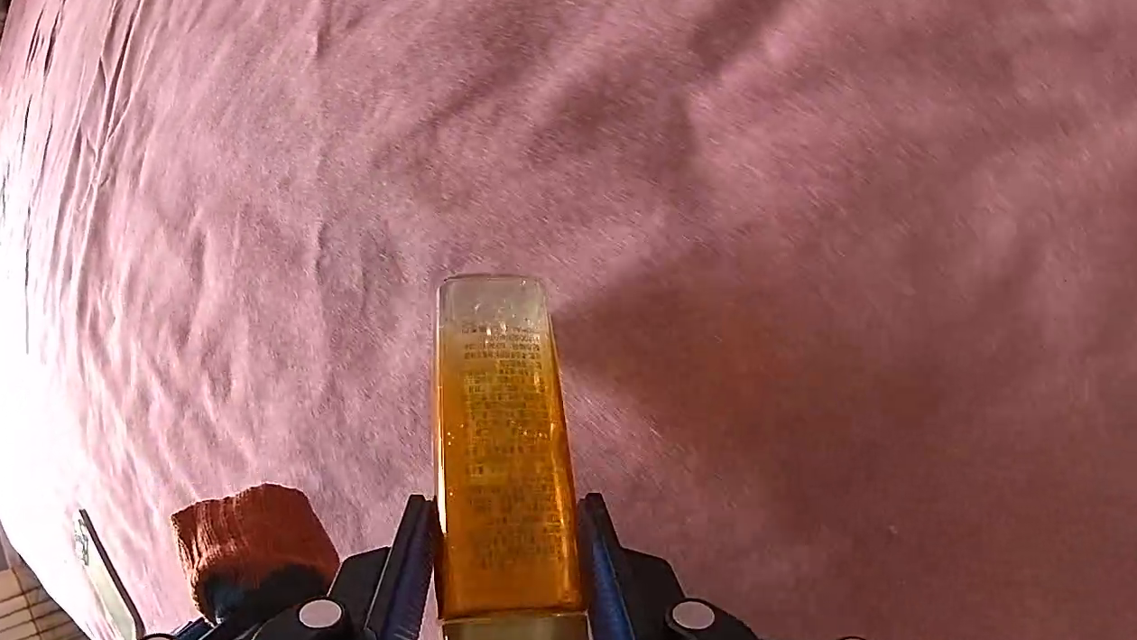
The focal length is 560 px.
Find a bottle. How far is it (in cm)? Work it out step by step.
Location: (507, 570)
Edge pixels: (443, 539), (575, 529)
Apparent span = sqrt((575 - 443)^2 + (539 - 529)^2) = 132 px
Actual span: about 2.6 cm
Distance from the camera = focal length * actual span / apparent span = 560 * 2.6 / 132 = 11.0 cm
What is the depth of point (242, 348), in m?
0.25
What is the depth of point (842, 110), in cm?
11.8
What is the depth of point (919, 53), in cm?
10.3
